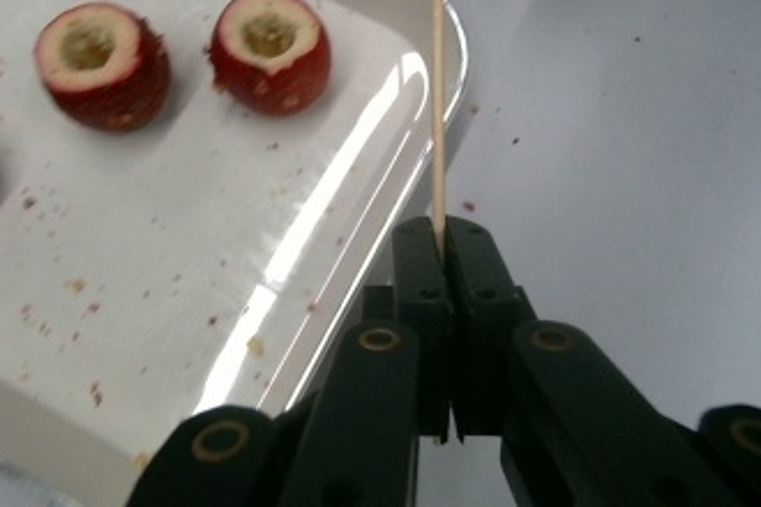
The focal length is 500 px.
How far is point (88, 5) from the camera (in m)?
0.125
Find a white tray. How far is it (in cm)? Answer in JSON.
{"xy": [132, 300], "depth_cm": 12.8}
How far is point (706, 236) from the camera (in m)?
0.140
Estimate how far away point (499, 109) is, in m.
0.147
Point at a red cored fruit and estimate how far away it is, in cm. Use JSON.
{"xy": [102, 51], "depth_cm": 12.7}
